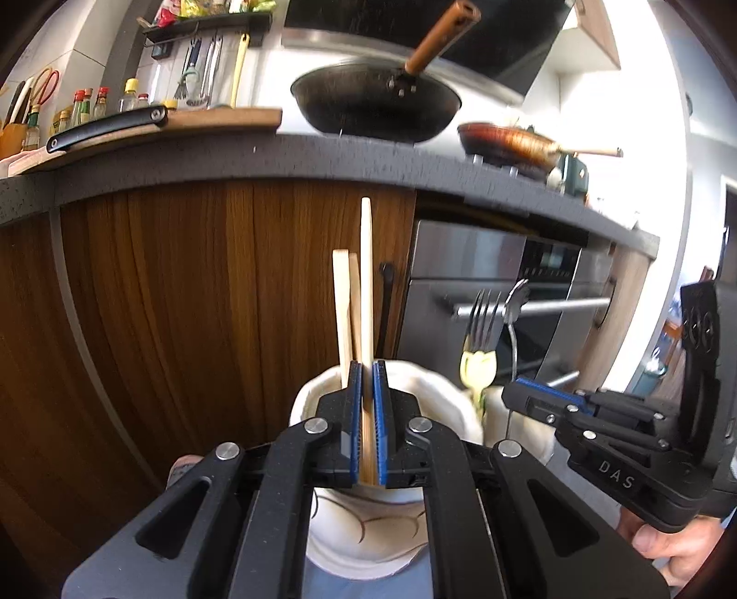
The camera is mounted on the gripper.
Query: Which of pixel (359, 520) and pixel (581, 214) is the camera farther from?
Result: Pixel (581, 214)
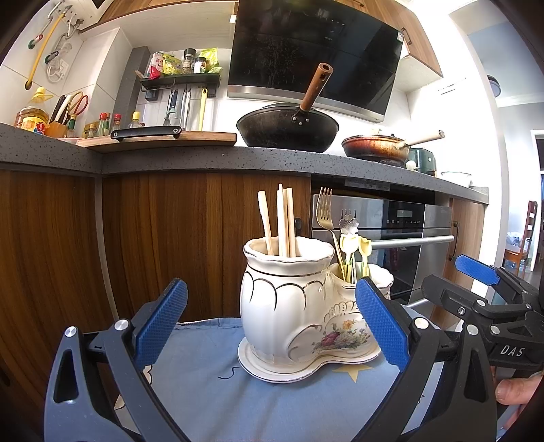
Query: Which of pixel (230, 371) and pixel (233, 100) is the camera farther from?
Result: Pixel (233, 100)
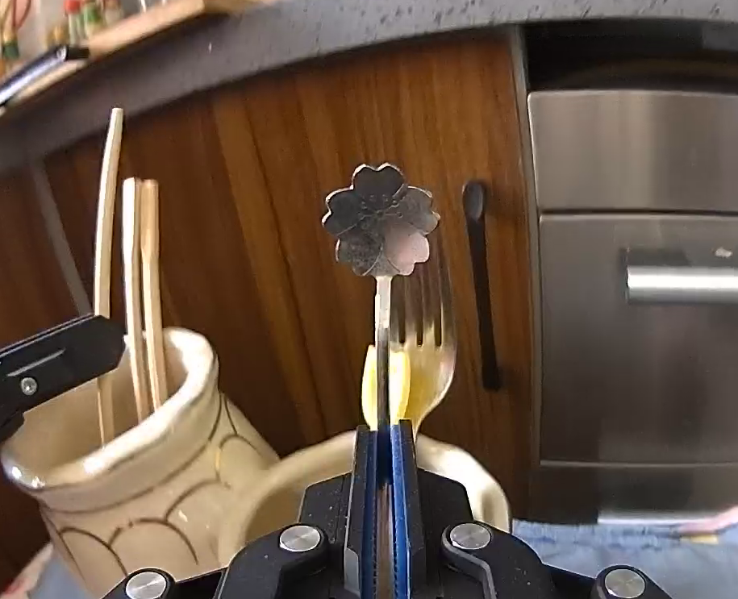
Query: Which of pixel (613, 293) and pixel (168, 512) is the camera farther from?
Result: Pixel (613, 293)
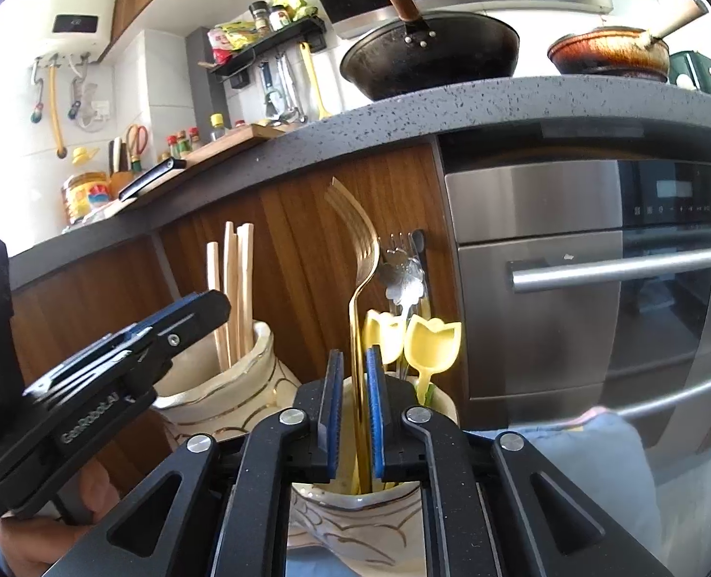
Query: Which of pixel (299, 289) and pixel (265, 51) is the camera farther from?
Result: Pixel (265, 51)
